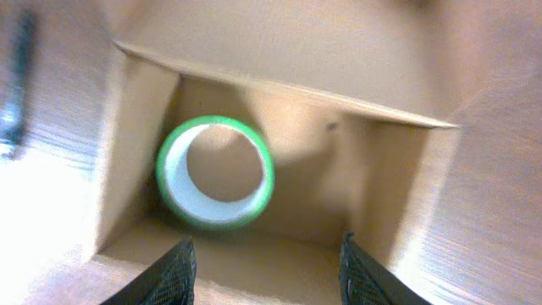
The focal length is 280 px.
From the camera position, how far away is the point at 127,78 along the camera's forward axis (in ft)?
0.519

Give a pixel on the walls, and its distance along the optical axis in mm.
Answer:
(135, 152), 195 mm

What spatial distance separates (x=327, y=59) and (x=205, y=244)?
0.170m

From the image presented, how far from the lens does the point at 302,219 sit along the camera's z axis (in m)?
0.265

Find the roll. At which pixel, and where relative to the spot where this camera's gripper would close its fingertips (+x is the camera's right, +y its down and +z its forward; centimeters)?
(215, 172), offset (-5.0, -1.5, 16.6)

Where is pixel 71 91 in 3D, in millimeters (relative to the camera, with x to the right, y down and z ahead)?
(-184, -56, 254)

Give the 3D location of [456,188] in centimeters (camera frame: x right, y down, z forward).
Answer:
(17.6, 3.5, 25.6)

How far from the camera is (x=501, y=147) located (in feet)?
0.817

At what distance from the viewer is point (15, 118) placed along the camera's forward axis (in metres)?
0.259

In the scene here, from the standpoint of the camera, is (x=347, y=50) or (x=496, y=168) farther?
(x=496, y=168)

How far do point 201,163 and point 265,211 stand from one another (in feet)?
0.250

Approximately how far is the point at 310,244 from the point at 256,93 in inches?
6.04

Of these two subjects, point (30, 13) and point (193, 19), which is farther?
point (30, 13)

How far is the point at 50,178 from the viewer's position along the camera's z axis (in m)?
0.268

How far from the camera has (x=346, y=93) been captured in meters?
0.154

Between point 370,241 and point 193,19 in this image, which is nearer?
point 193,19

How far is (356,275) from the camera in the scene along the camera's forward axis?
0.252ft

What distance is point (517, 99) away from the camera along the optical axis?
0.242 m

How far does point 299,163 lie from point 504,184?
0.193 metres
